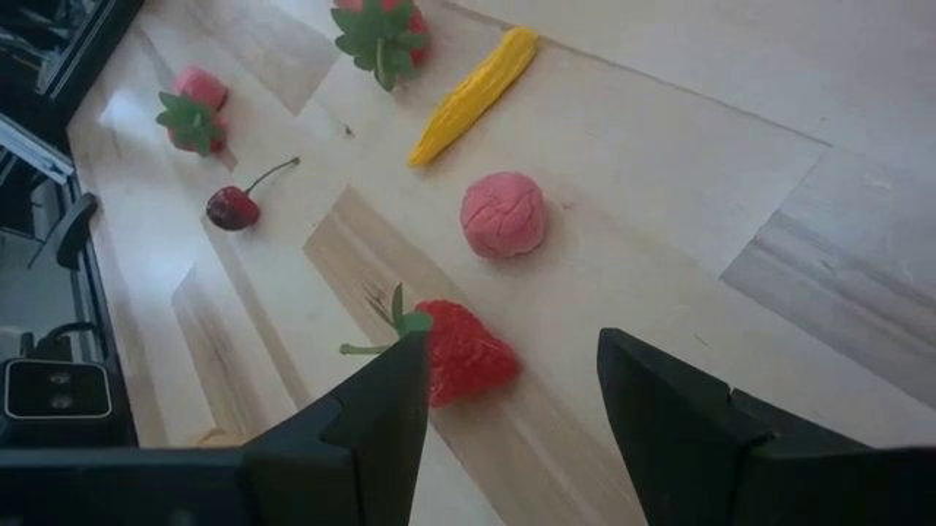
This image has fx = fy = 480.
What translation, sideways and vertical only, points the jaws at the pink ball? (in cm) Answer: Go 0.1 cm left and 1.9 cm up.
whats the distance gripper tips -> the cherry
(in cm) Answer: Estimated at 19.3 cm.
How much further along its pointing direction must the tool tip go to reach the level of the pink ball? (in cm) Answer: Roughly 4.4 cm.
